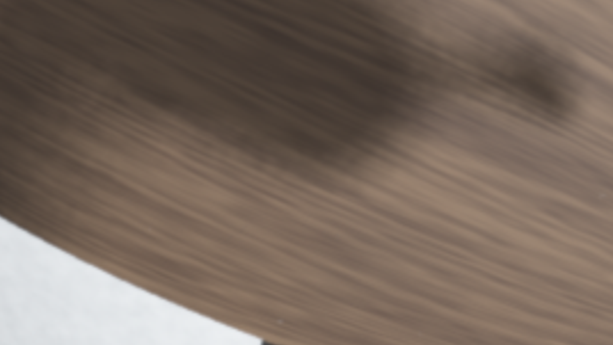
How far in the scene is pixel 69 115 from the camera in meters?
0.214

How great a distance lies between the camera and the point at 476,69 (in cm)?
17.1

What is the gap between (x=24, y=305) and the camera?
5.320 feet

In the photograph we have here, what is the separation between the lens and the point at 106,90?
0.204 metres

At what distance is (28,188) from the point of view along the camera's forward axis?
0.791 feet

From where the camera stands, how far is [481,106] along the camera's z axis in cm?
17.7
